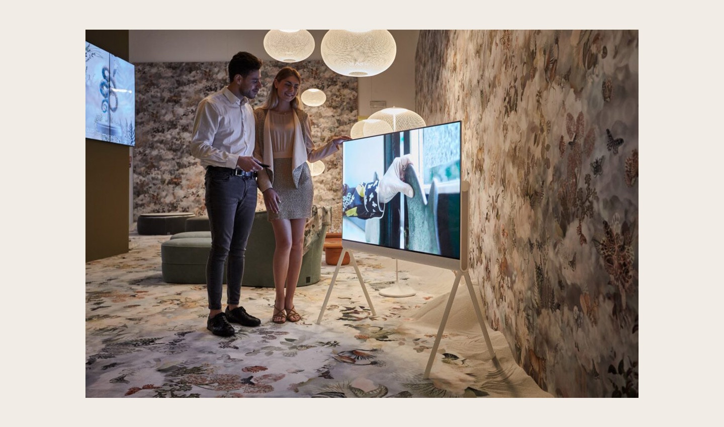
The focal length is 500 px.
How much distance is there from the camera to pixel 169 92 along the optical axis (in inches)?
358

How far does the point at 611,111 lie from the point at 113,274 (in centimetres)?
424

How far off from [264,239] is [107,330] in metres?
1.35

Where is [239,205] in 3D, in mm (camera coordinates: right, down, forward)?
(-643, -43, 2615)

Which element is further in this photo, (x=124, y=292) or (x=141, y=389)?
(x=124, y=292)

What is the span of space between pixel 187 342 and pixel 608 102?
6.83 ft

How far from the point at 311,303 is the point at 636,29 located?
2.56 metres

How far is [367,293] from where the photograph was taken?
9.37 ft

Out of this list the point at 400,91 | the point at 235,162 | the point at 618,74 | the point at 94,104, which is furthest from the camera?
the point at 400,91

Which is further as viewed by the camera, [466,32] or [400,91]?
[400,91]

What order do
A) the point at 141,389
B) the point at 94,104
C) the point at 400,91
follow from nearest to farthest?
1. the point at 141,389
2. the point at 94,104
3. the point at 400,91

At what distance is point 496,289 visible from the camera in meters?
2.53

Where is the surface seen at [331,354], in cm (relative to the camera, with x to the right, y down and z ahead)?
(-14, 63, 224)

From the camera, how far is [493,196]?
8.36 feet

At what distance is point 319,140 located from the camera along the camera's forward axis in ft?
30.1

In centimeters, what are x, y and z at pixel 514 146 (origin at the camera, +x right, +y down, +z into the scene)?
(65, -28, 213)

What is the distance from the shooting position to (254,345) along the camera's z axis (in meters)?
2.36

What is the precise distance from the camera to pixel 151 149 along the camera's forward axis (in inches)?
362

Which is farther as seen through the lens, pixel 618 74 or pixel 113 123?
pixel 113 123

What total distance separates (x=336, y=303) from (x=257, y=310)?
51cm

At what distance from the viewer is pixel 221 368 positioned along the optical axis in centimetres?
205

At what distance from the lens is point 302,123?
9.24ft

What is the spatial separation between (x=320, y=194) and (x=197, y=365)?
23.2 feet
